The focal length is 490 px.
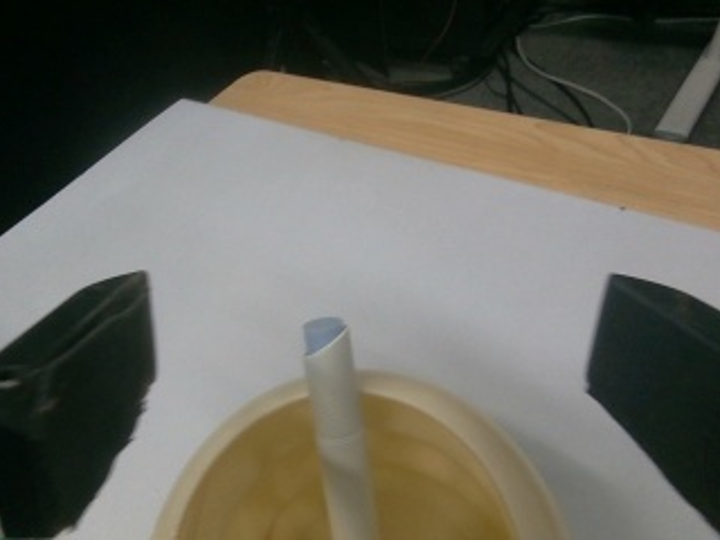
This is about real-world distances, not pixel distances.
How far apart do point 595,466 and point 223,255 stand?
0.768 feet

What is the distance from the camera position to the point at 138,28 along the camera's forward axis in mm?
694

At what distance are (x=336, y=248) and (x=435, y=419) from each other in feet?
0.621

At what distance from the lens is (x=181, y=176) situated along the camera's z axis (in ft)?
1.268

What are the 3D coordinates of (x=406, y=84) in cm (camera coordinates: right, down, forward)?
(14.2, -58.3, 155.0)

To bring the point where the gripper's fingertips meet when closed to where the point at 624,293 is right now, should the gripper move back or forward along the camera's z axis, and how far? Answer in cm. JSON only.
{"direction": "back", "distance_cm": 3.2}

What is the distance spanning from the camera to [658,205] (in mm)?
314

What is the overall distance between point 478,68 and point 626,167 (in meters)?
1.362

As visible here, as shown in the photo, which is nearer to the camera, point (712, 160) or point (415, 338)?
point (415, 338)

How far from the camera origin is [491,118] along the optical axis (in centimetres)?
40.0

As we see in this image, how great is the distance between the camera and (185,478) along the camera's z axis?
0.124m

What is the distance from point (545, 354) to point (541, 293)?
3.6 centimetres

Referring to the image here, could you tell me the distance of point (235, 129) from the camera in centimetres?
42.0

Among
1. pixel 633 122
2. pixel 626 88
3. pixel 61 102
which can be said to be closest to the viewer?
pixel 61 102

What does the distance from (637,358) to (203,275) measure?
0.271 m

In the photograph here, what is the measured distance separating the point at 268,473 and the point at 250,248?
192 millimetres

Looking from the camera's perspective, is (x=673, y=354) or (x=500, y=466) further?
(x=500, y=466)

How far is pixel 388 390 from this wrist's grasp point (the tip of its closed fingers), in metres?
0.033

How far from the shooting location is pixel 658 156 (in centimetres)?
34.2

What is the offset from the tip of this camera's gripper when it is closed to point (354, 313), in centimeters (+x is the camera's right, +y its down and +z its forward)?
(-0.3, 1.8, 15.7)

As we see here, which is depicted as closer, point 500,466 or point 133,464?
point 500,466

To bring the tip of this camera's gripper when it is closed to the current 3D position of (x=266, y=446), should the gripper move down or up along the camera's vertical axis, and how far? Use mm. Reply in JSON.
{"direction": "down", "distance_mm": 45}

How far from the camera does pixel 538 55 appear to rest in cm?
160.5

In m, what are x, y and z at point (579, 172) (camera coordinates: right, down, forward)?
(0.148, -0.067, 0.344)

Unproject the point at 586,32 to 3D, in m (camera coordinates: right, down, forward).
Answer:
(0.727, -0.769, 1.635)

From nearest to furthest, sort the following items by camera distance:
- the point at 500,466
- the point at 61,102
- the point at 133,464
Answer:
the point at 500,466 < the point at 133,464 < the point at 61,102

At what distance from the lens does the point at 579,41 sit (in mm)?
1611
